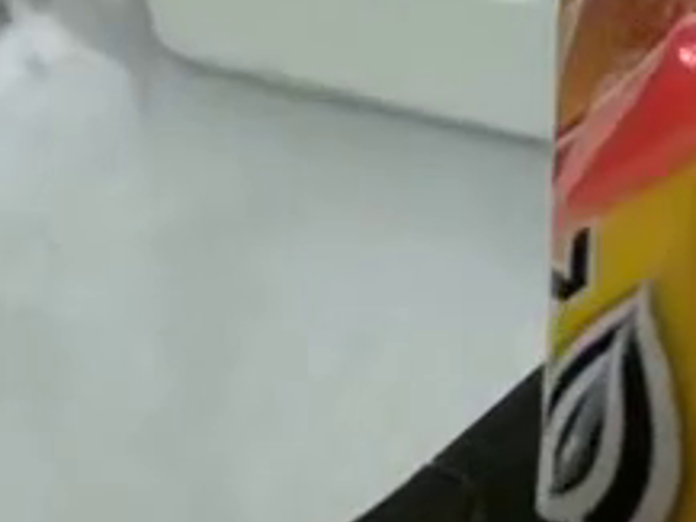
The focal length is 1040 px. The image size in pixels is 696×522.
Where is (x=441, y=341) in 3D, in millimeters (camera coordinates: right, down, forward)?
(27, 23, 299)

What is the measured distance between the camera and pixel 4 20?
0.418 m

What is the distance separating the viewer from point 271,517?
0.261m

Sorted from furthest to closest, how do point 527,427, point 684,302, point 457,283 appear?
1. point 457,283
2. point 527,427
3. point 684,302

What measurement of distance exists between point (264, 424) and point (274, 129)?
12.5 centimetres

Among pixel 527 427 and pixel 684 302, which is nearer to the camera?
pixel 684 302

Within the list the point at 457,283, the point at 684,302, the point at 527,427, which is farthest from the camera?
the point at 457,283

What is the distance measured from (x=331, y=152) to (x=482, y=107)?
5.3cm

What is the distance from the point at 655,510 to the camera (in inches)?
2.34

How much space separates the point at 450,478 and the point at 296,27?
0.308 metres

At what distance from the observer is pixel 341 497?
265 mm

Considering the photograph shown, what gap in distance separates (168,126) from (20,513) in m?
0.148

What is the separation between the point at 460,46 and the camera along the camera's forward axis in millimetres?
345

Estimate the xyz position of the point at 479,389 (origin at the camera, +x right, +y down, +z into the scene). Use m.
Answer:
(0.036, 0.035, 0.287)

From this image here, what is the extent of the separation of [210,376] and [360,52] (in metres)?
0.128

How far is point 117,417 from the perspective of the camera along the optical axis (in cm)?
28.4

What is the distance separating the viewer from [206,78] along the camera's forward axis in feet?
1.292

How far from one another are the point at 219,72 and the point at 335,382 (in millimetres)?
152

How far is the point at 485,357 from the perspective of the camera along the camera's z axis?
0.295 metres

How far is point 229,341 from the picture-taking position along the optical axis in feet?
0.991

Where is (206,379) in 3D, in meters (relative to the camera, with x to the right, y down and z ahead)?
(-0.035, 0.031, 0.293)
